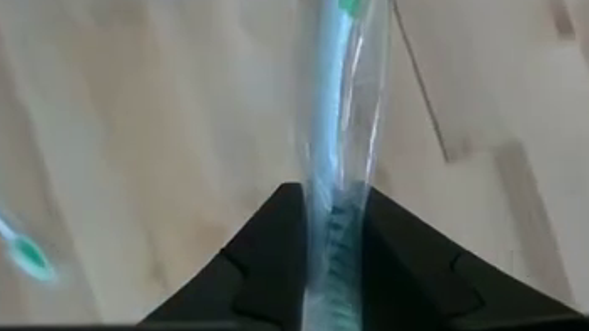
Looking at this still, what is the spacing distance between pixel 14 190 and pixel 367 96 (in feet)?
0.72

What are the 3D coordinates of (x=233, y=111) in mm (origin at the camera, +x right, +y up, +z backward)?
(-35, 31, -313)

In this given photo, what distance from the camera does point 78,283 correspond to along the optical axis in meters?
0.34

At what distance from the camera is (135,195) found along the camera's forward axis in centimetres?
32.5

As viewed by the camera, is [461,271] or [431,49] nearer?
[461,271]

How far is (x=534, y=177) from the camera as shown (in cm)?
30.7

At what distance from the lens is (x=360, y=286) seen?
10.1 centimetres

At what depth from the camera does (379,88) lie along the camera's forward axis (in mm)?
305

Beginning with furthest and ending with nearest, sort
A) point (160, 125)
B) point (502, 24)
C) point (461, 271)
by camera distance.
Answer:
point (160, 125)
point (502, 24)
point (461, 271)

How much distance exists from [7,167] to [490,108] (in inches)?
11.17

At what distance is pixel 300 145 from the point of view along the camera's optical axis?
31.0 centimetres

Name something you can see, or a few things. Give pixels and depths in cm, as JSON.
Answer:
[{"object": "wrapped toothbrush", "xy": [345, 21], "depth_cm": 11.1}]

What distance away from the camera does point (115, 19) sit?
1.014 feet

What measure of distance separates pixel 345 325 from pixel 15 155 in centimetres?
28.8

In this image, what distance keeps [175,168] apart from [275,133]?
6.2 cm

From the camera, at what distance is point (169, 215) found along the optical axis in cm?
32.5

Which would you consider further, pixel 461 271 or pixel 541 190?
pixel 541 190

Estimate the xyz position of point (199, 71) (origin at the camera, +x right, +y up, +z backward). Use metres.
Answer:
(-0.055, 0.054, -0.311)
